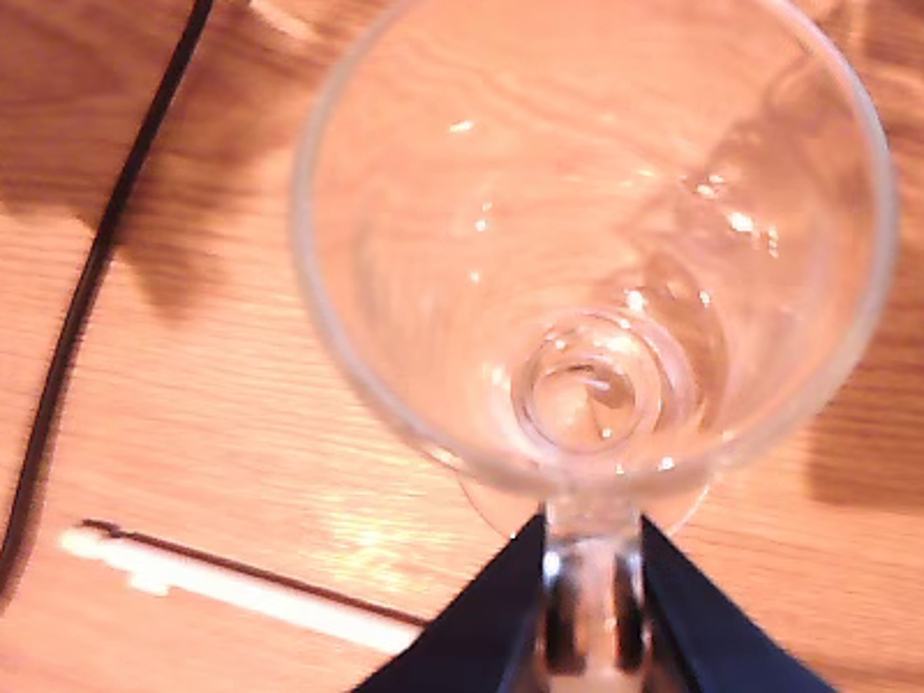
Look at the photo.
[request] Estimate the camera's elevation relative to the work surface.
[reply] ~27.5 cm.
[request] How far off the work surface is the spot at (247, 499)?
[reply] ~0.0 cm.
